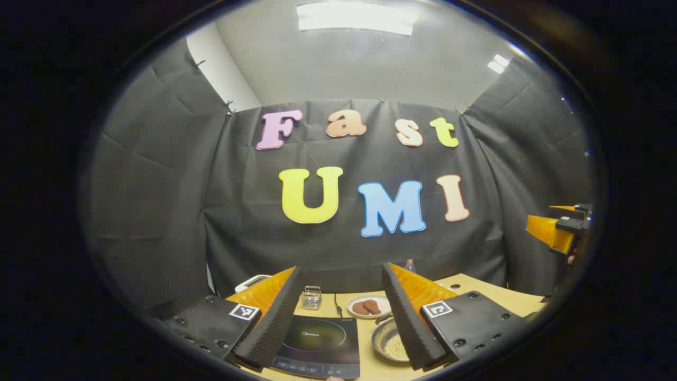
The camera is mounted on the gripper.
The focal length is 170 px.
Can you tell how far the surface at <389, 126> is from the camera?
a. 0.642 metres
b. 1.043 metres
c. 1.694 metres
b.
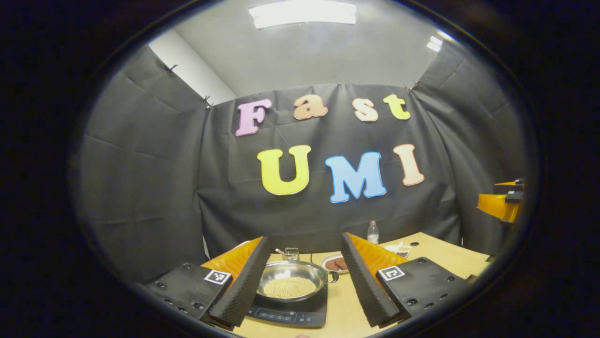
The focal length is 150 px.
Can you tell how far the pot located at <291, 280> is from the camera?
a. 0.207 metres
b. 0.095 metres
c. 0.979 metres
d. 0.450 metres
d.
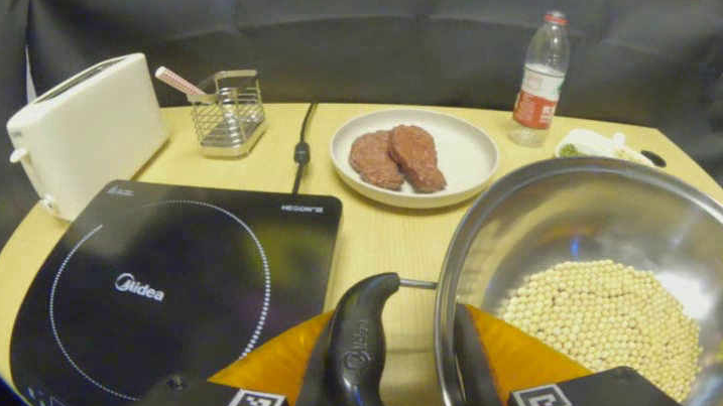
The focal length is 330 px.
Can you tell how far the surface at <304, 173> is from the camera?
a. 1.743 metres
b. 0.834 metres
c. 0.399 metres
c.
